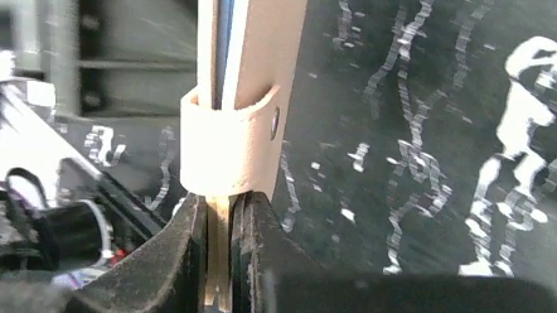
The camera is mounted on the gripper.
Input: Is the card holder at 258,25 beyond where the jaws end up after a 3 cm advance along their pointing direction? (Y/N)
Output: N.
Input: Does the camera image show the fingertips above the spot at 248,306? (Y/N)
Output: Y.
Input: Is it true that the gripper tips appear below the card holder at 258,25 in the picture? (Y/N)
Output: Y.
